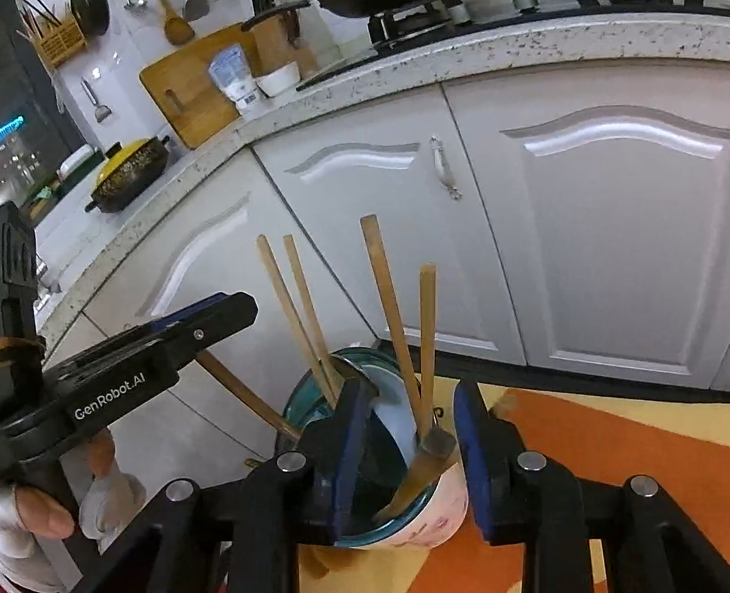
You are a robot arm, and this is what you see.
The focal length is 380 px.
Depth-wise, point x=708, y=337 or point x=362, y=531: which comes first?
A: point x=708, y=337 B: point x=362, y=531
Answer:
B
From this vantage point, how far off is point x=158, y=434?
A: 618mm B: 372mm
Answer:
A
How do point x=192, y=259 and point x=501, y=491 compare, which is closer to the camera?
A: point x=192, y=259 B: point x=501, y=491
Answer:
B
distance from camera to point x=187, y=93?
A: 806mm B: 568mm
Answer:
A
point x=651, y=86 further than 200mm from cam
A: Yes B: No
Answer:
A
